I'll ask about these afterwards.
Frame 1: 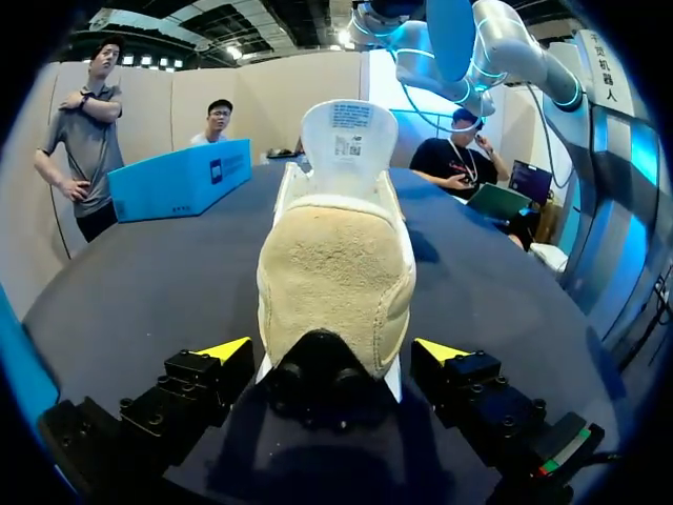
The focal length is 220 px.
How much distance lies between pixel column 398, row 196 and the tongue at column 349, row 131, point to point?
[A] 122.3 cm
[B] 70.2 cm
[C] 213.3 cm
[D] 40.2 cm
[D] 40.2 cm
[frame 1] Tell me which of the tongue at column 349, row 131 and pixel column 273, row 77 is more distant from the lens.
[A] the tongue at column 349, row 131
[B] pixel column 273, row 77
[B] pixel column 273, row 77
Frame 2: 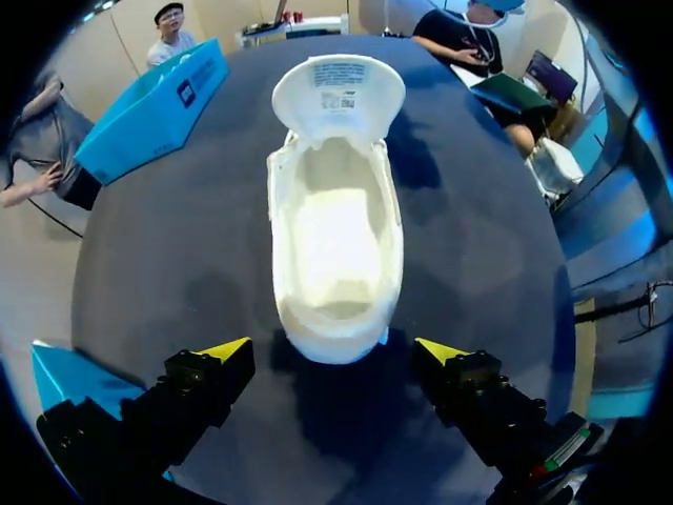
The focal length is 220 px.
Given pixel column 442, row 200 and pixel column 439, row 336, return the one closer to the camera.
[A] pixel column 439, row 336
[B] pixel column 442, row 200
[A] pixel column 439, row 336
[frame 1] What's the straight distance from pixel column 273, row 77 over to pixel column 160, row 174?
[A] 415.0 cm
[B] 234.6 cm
[B] 234.6 cm
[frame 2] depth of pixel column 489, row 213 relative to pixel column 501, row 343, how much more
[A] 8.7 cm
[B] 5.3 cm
[B] 5.3 cm
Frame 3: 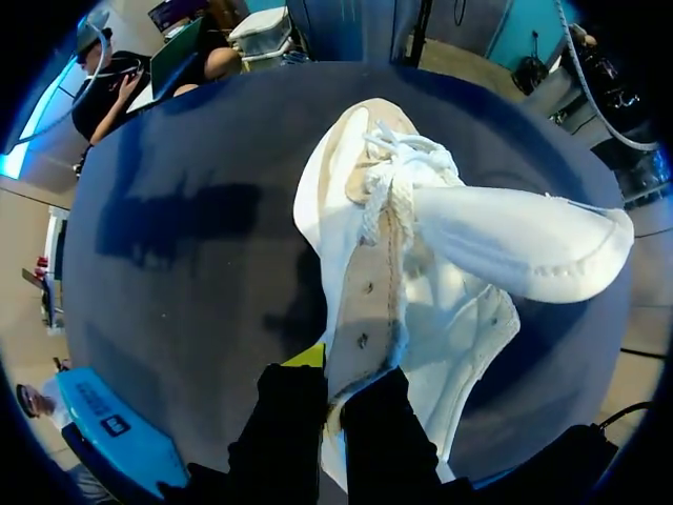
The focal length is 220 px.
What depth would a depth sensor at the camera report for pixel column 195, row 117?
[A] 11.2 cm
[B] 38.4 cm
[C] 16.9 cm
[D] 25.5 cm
[D] 25.5 cm
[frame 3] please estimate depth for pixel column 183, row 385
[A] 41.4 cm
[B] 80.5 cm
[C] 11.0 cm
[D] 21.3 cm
[D] 21.3 cm
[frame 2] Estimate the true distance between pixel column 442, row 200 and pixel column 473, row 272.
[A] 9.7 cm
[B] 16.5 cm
[A] 9.7 cm
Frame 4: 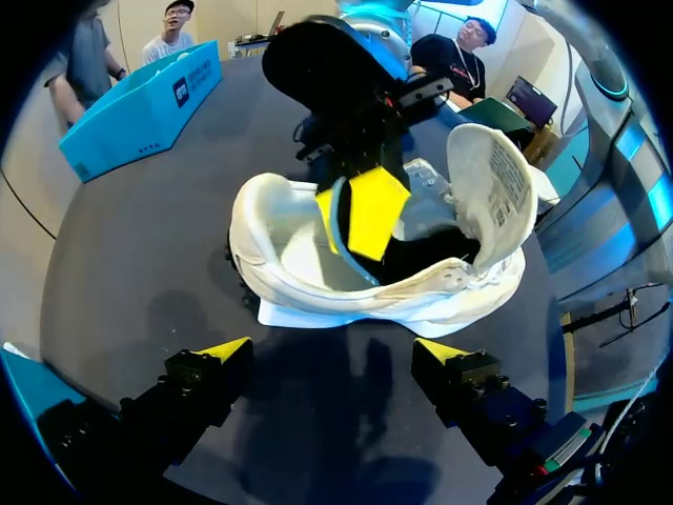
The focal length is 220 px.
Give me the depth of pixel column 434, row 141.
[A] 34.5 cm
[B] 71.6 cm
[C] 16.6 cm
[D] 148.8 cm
[A] 34.5 cm
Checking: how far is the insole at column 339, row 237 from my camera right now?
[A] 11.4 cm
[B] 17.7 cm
[A] 11.4 cm
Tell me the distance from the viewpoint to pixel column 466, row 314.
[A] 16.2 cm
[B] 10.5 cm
[A] 16.2 cm
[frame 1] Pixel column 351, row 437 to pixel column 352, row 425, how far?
0.8 cm
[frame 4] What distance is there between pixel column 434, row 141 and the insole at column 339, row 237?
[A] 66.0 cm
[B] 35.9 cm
[B] 35.9 cm
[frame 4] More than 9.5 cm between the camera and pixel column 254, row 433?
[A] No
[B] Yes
[B] Yes
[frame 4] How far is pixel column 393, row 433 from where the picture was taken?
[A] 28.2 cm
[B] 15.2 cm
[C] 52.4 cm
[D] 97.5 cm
[B] 15.2 cm
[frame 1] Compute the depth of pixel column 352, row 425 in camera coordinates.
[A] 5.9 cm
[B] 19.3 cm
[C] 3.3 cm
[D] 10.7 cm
[D] 10.7 cm
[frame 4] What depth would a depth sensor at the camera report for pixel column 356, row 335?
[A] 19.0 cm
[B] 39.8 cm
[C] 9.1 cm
[A] 19.0 cm
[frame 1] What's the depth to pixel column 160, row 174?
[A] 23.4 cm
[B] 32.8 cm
[B] 32.8 cm
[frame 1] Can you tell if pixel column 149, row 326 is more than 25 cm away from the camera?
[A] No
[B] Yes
[A] No
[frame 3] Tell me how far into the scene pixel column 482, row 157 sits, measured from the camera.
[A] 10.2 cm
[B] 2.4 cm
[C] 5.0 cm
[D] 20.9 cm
[D] 20.9 cm
